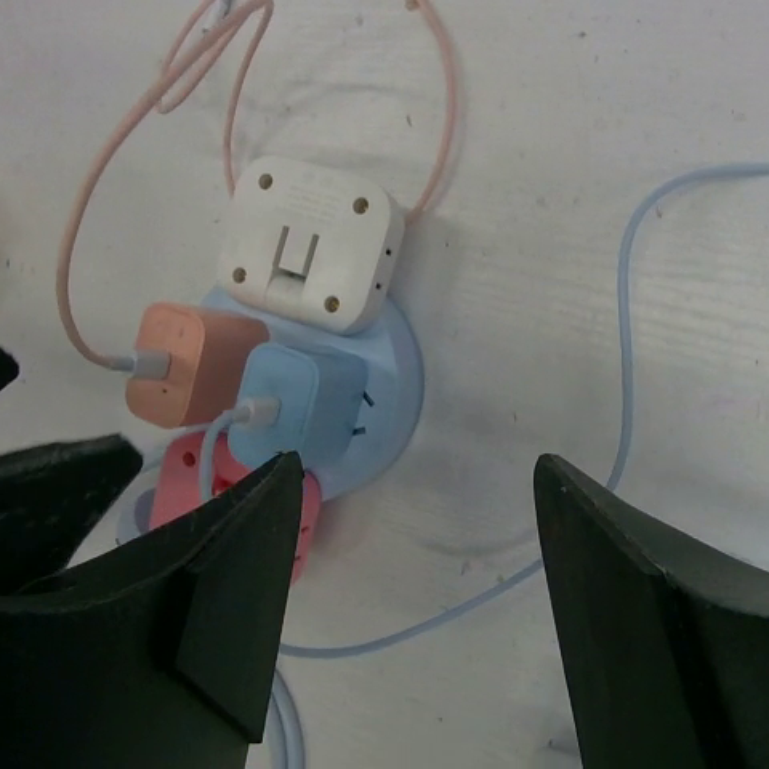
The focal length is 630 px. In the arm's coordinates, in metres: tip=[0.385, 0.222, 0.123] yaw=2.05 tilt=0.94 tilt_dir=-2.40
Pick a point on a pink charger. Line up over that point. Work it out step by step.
Pink charger: pixel (177, 497)
Going straight down, the gripper lands at: (510, 444)
Offset right in the picture ~ -0.124 m
Offset up in the picture ~ -0.021 m
Picture right, in the arm's axes = (cos(yaw), sin(yaw)) = (cos(2.05), sin(2.05)) = (-0.461, 0.887)
Picture up, in the arm's axes = (-sin(yaw), cos(yaw)) = (-0.887, -0.461)
Move = offset right * picture right + offset up * picture up = -0.124 * (-0.461, 0.887) + (-0.021) * (-0.887, -0.461) = (0.076, -0.100) m
Target = tip + move = (0.385, 0.222) + (0.076, -0.100) = (0.461, 0.122) m
Length of the move = sqrt(0.076**2 + (-0.100)**2) = 0.126 m
Lined up to begin with (within 0.02 m)? 0.126 >= 0.02, so no
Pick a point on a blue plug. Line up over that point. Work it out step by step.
Blue plug: pixel (316, 385)
Going straight down, the gripper lands at: (510, 444)
Offset right in the picture ~ -0.047 m
Offset up in the picture ~ 0.022 m
Picture right, in the arm's axes = (cos(yaw), sin(yaw)) = (cos(2.05), sin(2.05)) = (-0.461, 0.887)
Picture up, in the arm's axes = (-sin(yaw), cos(yaw)) = (-0.887, -0.461)
Move = offset right * picture right + offset up * picture up = -0.047 * (-0.461, 0.887) + 0.022 * (-0.887, -0.461) = (0.002, -0.052) m
Target = tip + move = (0.385, 0.222) + (0.002, -0.052) = (0.387, 0.170) m
Length of the move = sqrt(0.002**2 + (-0.052)**2) = 0.052 m
Lined up to begin with (within 0.02 m)? 0.052 >= 0.02, so no
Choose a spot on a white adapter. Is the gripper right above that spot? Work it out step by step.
White adapter: pixel (316, 233)
Going straight down, the gripper lands at: (510, 444)
Offset right in the picture ~ -0.059 m
Offset up in the picture ~ 0.077 m
Picture right, in the arm's axes = (cos(yaw), sin(yaw)) = (cos(2.05), sin(2.05)) = (-0.461, 0.887)
Picture up, in the arm's axes = (-sin(yaw), cos(yaw)) = (-0.887, -0.461)
Move = offset right * picture right + offset up * picture up = -0.059 * (-0.461, 0.887) + 0.077 * (-0.887, -0.461) = (-0.041, -0.088) m
Target = tip + move = (0.385, 0.222) + (-0.041, -0.088) = (0.344, 0.134) m
Length of the move = sqrt((-0.041)**2 + (-0.088)**2) = 0.097 m
Lined up (within 0.02 m)? 0.097 >= 0.02, so no
